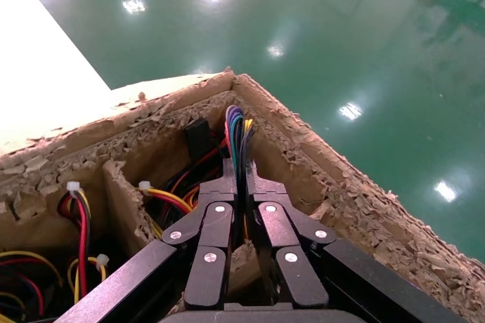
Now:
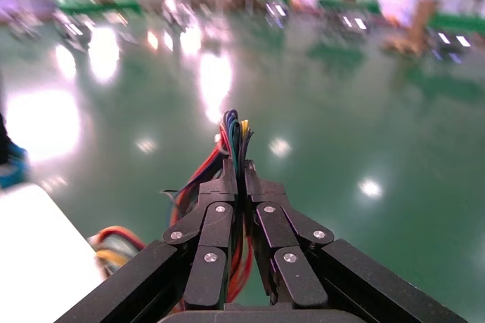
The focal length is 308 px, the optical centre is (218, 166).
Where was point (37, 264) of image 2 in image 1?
[6, 54]
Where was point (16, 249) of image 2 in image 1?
out of view
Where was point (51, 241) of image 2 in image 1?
[26, 33]
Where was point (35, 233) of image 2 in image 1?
[3, 18]
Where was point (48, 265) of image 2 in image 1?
[22, 59]
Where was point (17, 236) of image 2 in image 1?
out of view
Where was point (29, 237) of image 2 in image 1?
out of view
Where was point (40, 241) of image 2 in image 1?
[10, 30]
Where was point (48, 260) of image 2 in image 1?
[22, 53]
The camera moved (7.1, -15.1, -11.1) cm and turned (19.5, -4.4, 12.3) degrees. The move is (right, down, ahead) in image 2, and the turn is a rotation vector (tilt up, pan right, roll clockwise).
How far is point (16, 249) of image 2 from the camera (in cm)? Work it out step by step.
Same point in image 1: out of view, so can't triangulate
Estimated depth ~ 72.8 cm
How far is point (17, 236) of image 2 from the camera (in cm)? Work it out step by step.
Same point in image 1: out of view, so can't triangulate
Estimated depth ~ 76.0 cm
